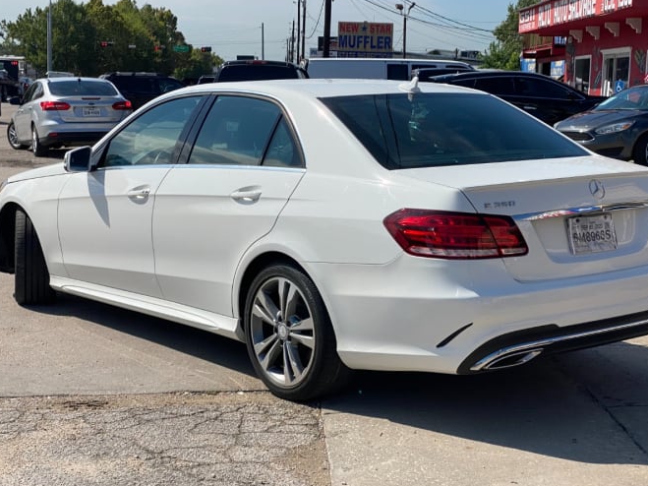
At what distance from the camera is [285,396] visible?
5.17 metres

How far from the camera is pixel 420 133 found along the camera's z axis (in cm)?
521

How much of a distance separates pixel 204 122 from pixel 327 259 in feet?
5.00

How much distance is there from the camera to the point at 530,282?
14.9ft

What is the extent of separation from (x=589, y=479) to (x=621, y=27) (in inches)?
1077

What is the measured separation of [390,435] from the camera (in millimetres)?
4722

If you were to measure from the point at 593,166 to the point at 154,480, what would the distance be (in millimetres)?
2588

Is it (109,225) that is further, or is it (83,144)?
(83,144)

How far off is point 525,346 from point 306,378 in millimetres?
1111

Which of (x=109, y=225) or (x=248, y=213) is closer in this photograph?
(x=248, y=213)

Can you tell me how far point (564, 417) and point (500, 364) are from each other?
62 cm

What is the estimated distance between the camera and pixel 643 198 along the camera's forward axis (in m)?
4.95

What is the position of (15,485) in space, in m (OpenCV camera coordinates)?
(-1.26, 0.99, 4.18)

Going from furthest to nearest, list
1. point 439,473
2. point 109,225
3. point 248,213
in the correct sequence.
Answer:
point 109,225, point 248,213, point 439,473

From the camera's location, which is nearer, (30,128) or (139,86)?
(30,128)

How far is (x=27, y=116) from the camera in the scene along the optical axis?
2088 cm

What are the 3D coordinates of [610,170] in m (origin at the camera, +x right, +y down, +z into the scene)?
(1.40, -0.35, 4.96)

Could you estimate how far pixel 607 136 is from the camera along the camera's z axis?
16905 millimetres

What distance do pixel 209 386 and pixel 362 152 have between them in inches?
61.4

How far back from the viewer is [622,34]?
29.5m

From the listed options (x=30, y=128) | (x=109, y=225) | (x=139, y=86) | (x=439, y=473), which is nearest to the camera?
(x=439, y=473)

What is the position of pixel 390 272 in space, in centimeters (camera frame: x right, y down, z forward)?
(30, 13, 456)

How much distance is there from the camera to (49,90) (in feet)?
65.7
